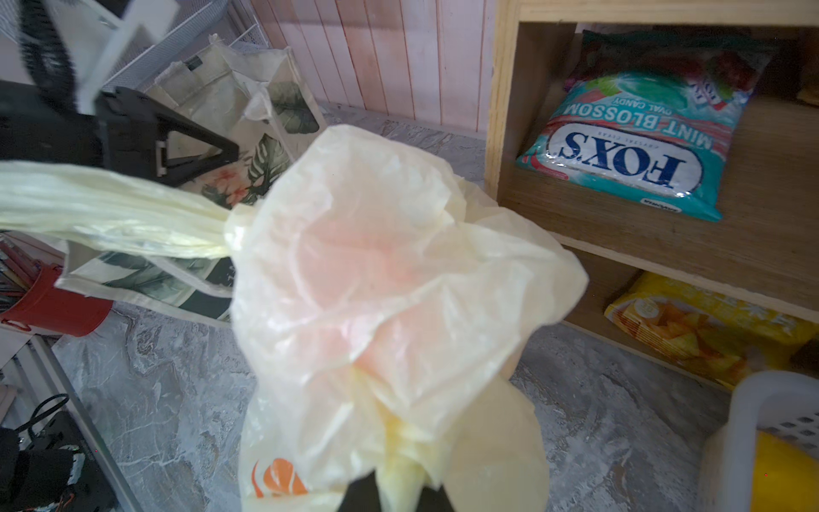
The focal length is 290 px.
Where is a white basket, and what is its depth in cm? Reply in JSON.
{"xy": [729, 452], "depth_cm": 20.0}
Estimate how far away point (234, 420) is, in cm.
39.4
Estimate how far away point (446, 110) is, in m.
0.572
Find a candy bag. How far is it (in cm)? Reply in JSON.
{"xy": [635, 137], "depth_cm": 20.7}
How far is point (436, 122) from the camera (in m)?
0.606
